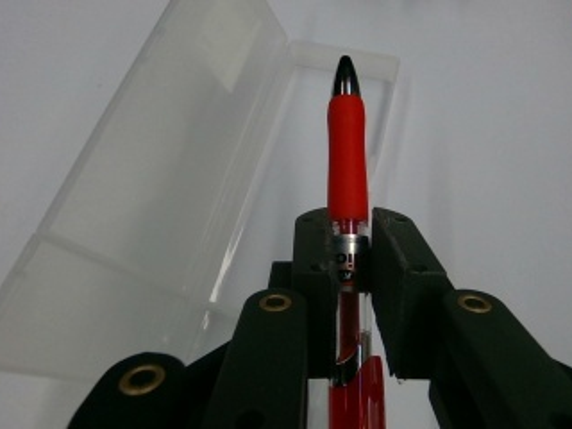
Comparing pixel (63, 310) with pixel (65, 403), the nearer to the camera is pixel (63, 310).
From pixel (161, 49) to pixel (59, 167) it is 12.3 centimetres.
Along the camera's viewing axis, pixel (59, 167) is 25.0 centimetres out.
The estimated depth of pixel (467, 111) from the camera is 23.5 centimetres.
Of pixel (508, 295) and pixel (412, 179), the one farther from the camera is pixel (412, 179).
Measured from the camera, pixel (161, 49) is 17.2 centimetres away.
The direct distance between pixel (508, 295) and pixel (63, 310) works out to 19.8 centimetres.
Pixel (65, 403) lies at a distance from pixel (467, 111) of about 27.3 centimetres.
